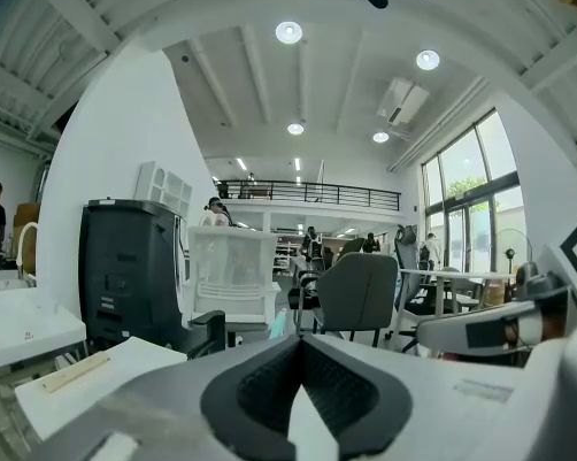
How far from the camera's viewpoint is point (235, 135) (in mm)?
5992

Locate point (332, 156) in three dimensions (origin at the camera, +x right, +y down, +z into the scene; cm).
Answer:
(152.4, -259.1, 576.7)

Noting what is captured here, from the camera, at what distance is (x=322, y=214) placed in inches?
219.06

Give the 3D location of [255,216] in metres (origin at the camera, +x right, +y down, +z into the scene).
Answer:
(-1.165, -0.498, 6.139)

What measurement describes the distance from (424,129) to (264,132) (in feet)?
16.85

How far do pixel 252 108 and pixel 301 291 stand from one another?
6.21 metres

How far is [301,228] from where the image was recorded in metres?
6.86

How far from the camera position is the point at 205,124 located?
5806 millimetres

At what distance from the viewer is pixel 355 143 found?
18.427 ft

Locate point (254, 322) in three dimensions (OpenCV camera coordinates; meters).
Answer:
(-0.173, 0.458, 0.791)

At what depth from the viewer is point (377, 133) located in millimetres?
4363

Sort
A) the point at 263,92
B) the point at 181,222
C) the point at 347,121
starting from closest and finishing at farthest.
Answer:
the point at 181,222 → the point at 263,92 → the point at 347,121

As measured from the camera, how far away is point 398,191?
18.196 ft

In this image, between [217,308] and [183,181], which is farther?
[183,181]

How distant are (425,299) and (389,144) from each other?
6274 millimetres

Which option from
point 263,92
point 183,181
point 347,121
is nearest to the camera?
point 183,181

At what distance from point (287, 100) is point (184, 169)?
3871 millimetres

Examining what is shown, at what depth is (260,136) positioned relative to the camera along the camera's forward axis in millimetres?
5980

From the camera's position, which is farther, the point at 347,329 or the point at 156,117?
the point at 156,117

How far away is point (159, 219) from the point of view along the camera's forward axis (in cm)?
92.6

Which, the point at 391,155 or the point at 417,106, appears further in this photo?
the point at 391,155

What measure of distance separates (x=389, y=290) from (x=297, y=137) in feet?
20.62

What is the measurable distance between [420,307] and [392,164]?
5781 millimetres
